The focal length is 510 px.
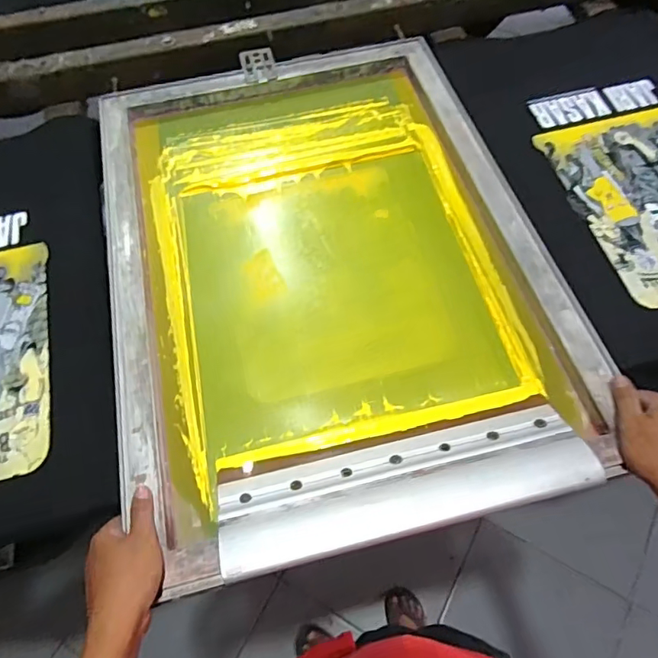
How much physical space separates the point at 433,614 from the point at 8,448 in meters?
1.084

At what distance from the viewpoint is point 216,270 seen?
0.655m

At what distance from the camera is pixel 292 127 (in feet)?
2.572

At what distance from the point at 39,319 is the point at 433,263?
50.7cm

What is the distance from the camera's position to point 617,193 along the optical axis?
71.6cm

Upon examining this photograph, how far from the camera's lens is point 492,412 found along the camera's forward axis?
0.538 meters

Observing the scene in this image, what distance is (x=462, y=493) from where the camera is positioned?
1.522 ft

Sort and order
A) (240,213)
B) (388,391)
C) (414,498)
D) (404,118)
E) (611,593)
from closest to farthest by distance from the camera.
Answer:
1. (414,498)
2. (388,391)
3. (240,213)
4. (404,118)
5. (611,593)

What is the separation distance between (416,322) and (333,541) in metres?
0.274

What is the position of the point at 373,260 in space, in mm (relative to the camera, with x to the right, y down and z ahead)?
(57, -88, 657)

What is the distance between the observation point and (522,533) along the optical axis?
131.4cm

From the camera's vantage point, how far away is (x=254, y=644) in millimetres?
1233

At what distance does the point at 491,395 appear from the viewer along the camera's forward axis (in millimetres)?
554

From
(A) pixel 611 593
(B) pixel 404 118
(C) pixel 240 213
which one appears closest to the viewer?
(C) pixel 240 213

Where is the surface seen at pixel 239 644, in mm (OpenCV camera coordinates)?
(-218, 768, 1229)

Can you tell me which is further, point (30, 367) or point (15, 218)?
point (15, 218)

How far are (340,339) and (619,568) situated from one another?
1.083 metres

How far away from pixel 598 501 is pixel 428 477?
3.333 feet

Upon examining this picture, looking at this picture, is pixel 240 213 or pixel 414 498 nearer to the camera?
pixel 414 498

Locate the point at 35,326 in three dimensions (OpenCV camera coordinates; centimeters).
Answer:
(-37.1, -0.3, 64.0)

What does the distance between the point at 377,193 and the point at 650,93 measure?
47.8cm

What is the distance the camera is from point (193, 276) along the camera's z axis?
652mm
